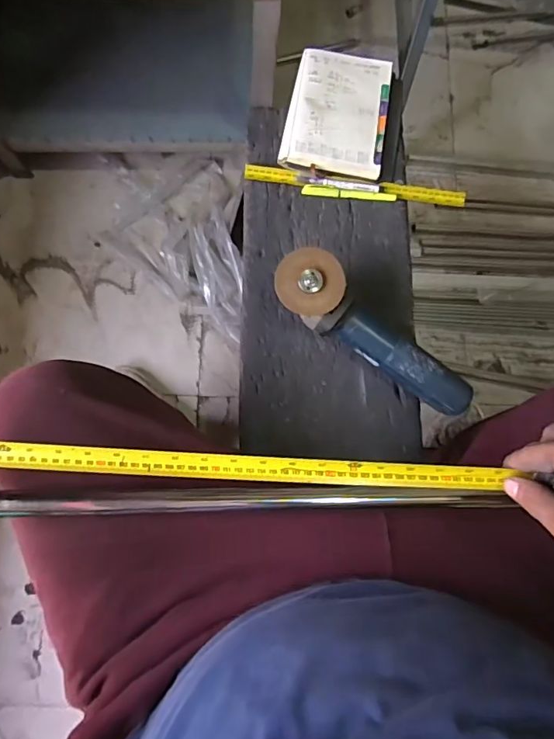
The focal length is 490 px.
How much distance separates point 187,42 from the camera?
1020 mm

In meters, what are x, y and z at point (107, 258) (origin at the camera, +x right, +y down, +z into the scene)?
(-0.395, -0.262, 1.104)

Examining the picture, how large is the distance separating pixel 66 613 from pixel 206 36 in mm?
1100

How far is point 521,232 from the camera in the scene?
1158 millimetres

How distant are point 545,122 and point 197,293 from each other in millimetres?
986

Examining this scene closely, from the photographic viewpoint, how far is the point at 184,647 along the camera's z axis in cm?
45.2

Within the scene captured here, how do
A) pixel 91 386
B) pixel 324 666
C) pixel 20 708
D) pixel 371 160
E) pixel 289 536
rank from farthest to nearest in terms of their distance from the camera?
pixel 20 708
pixel 371 160
pixel 91 386
pixel 289 536
pixel 324 666

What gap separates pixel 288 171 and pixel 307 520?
0.501 meters

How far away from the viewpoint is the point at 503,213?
115.7cm

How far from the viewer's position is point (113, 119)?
1061mm

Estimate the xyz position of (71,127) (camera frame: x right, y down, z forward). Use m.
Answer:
(-0.455, -0.538, 1.027)

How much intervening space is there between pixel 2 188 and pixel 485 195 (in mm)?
1155

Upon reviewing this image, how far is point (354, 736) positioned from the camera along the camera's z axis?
0.301 m

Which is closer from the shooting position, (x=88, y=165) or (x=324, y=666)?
(x=324, y=666)

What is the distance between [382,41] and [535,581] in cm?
130.4

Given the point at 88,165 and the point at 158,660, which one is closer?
the point at 158,660

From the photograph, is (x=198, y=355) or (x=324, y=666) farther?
(x=198, y=355)

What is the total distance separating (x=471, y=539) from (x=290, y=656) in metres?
0.233

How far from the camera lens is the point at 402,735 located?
0.975ft

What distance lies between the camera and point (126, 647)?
1.456 feet

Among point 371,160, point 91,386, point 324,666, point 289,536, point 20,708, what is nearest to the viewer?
point 324,666

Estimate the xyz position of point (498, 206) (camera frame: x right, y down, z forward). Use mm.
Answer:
(535, -398, 1160)

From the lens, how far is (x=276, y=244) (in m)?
0.711
